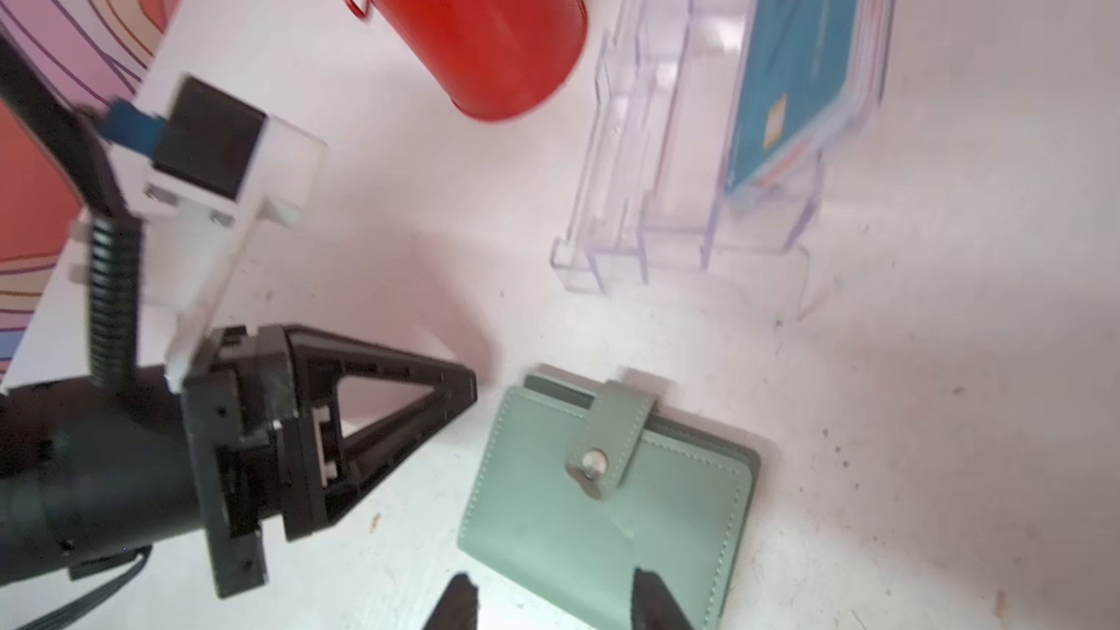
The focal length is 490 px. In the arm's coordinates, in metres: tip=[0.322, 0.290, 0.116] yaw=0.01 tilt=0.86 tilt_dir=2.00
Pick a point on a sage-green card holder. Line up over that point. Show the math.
Sage-green card holder: pixel (606, 491)
Going straight down, the gripper lands at: (654, 544)
Offset right in the image ≈ -0.016 m
Offset up in the image ≈ 0.017 m
Image right, in the arm's axes = (cos(yaw), sin(yaw)) = (cos(0.01), sin(0.01)) = (1.000, 0.010)
Image up, in the arm's axes = (-sin(yaw), cos(yaw)) = (-0.010, 1.000)
Move = offset right * image right + offset up * image up = -0.016 * (1.000, 0.010) + 0.017 * (-0.010, 1.000) = (-0.016, 0.017) m
Goal = tip + move = (0.322, 0.290) + (-0.016, 0.017) = (0.306, 0.307) m
Length of the move = sqrt((-0.016)^2 + 0.017^2) = 0.023 m
Already lined up (within 0.02 m)? 0.023 >= 0.02, so no
